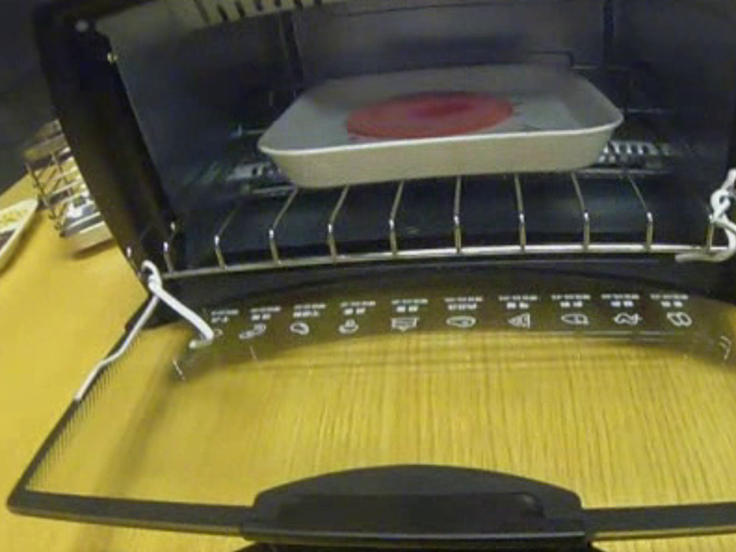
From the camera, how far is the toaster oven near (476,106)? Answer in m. 0.27 meters
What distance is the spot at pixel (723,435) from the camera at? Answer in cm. 18 centimeters
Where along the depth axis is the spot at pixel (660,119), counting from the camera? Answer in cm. 29 centimeters
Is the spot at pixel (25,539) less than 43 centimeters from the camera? yes
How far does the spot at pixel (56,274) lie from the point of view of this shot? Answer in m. 0.39 meters
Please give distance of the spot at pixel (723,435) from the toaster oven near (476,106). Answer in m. 0.19 meters
